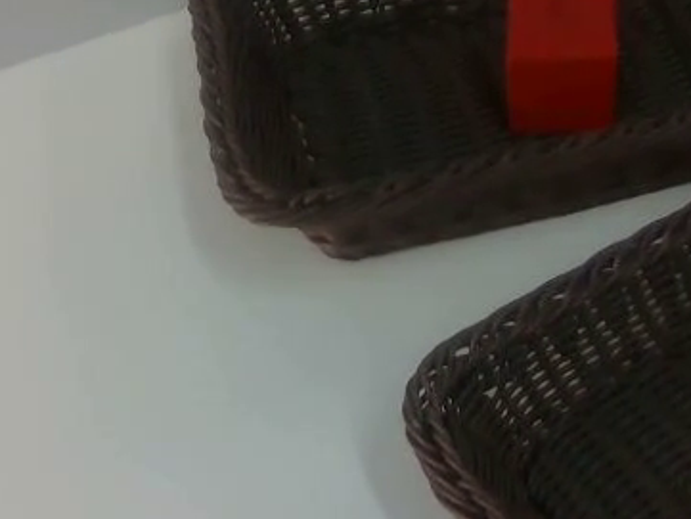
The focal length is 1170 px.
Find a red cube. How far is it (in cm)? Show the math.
Location: (563, 48)
Endpoints: (508, 55), (617, 55)
Size in pixels = 617 - 508 = 109 px
Actual size ≈ 4.8 cm
Distance = focal length × actual size / size in pixels = 1170 × 4.8 / 109 = 51.5 cm
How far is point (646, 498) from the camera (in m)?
0.466
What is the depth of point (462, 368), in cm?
45.0
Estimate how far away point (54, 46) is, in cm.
65.8
